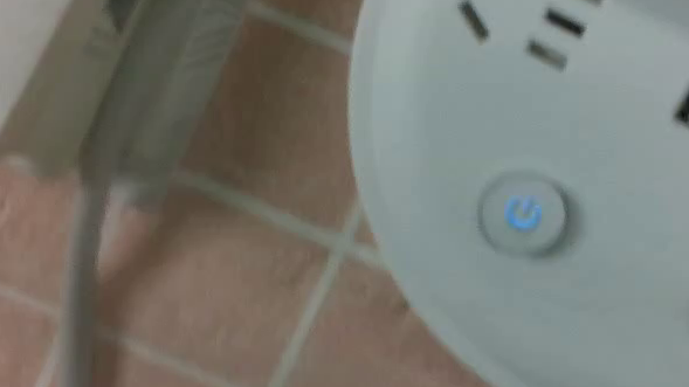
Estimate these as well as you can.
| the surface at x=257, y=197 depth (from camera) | 23 centimetres |
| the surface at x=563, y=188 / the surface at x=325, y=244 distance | 6 centimetres |
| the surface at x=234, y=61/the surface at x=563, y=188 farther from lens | the surface at x=234, y=61 |
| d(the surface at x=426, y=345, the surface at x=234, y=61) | 7 centimetres |
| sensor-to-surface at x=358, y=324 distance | 22 centimetres |
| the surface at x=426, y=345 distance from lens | 22 centimetres |
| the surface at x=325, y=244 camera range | 23 centimetres |
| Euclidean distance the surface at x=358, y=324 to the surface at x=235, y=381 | 3 centimetres |
